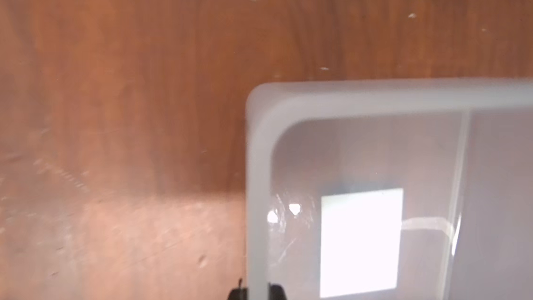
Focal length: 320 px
Find the true width of the white square at (361, 217).
(A) 18 mm
(B) 36 mm
B
How far off is the translucent storage box at (399, 235) from whoever took this picture?
(A) 73 mm
(B) 143 mm
B
Depth to the white square at (361, 217), please.
(A) 285 mm
(B) 140 mm
(C) 580 mm
B
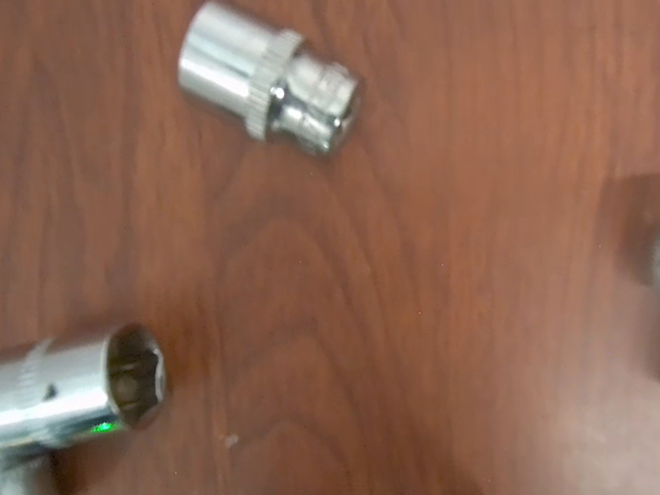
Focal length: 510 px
Find the true width of the short socket at (248, 70).
(A) 15 mm
(B) 30 mm
A
How far off is the short socket at (248, 70) from whoever took this picture?
(A) 77 mm
(B) 120 mm
A
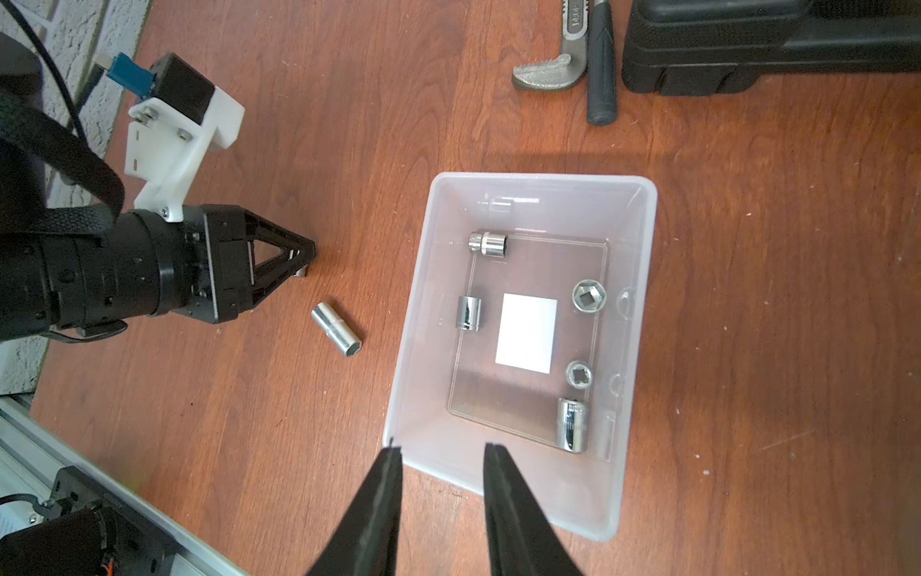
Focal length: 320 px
How far off is the white square at (529, 313) from whoever took this picture?
(A) 219 mm
(B) 364 mm
(C) 605 mm
(D) 132 mm
A
